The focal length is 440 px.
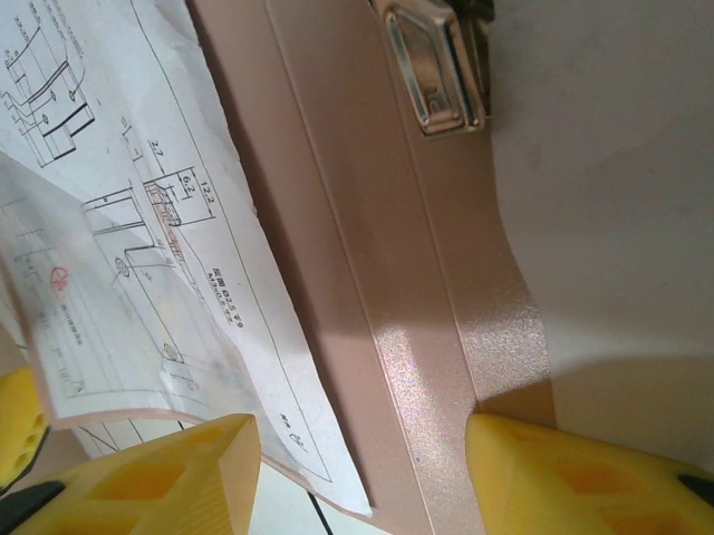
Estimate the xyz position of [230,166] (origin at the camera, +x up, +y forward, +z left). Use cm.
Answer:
(2.4, 9.9, 2.8)

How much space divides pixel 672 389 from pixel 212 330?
0.398ft

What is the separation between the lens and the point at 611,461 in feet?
0.224

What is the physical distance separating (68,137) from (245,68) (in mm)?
97

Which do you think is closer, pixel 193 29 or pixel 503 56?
pixel 503 56

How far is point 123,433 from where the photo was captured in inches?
13.36

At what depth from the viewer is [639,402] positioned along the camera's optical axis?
0.066m

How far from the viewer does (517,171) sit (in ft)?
0.200

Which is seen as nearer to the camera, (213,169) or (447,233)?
(447,233)

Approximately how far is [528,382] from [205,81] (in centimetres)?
8.7

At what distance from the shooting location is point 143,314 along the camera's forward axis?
7.00 inches

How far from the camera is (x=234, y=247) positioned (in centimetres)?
11.0

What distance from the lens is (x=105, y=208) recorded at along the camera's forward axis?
0.153 metres

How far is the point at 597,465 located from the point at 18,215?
0.278m

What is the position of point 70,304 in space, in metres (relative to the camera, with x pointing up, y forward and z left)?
(-0.017, 0.228, 0.149)

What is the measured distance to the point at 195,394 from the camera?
0.182 metres

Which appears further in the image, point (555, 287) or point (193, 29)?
point (193, 29)
